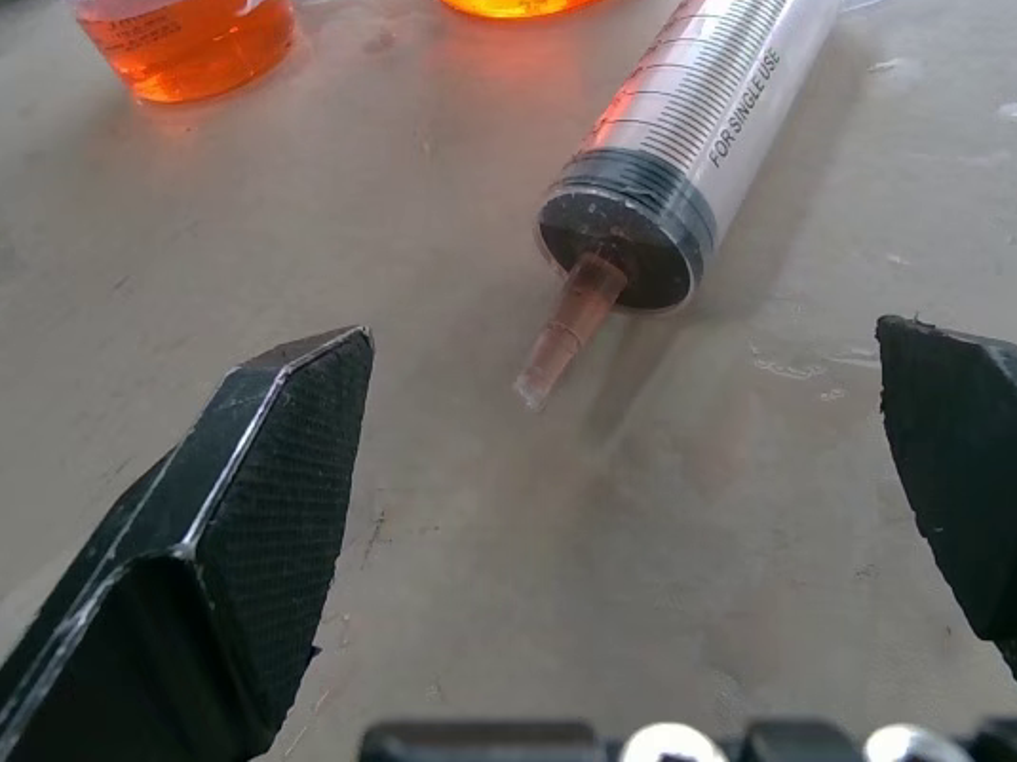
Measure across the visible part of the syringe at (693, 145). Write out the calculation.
Actual size ~ 3.5 cm
Edge pixels: (616, 95), (749, 183)
Size in pixels = sqrt((749 - 616)**2 + (183 - 95)**2) = 159 px
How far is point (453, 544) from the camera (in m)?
0.130
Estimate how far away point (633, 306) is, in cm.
15.7
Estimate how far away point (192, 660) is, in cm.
6.1
